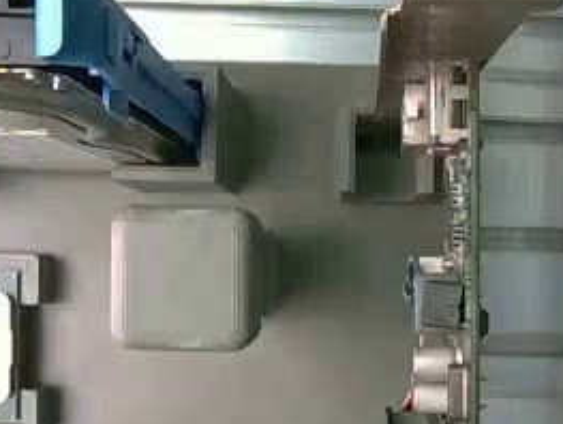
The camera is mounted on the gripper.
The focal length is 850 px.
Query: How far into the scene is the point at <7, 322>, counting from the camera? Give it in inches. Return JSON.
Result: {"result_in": 11.9}
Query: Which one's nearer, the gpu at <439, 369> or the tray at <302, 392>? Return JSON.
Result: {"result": "gpu"}
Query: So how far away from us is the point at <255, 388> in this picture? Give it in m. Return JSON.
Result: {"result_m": 0.308}
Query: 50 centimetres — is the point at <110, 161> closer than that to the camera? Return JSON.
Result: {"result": true}
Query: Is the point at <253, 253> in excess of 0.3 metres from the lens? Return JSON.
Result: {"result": false}
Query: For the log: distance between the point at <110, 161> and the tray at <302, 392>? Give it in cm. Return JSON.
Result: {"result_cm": 10.6}
